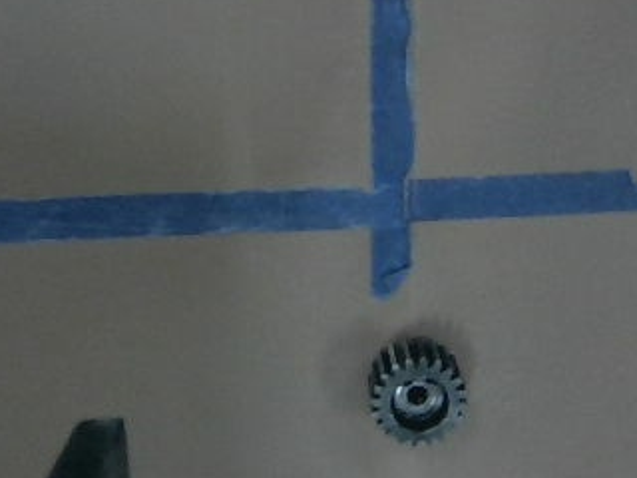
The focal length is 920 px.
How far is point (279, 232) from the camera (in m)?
0.208
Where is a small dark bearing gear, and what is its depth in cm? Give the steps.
Location: (417, 387)
Edge pixels: (417, 339), (417, 443)
Span in the image = 443 - 339 = 104 px
Real span ≈ 2.3 cm
Depth = focal length · real span / span in the image = 920 · 2.3 / 104 = 20.3 cm
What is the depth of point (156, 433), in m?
0.214
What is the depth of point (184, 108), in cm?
20.2
